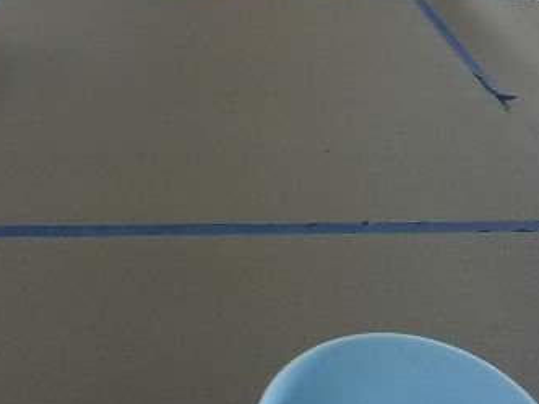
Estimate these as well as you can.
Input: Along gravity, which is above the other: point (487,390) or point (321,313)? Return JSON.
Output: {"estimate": "point (487,390)"}
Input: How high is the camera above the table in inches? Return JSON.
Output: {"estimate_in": 9.2}
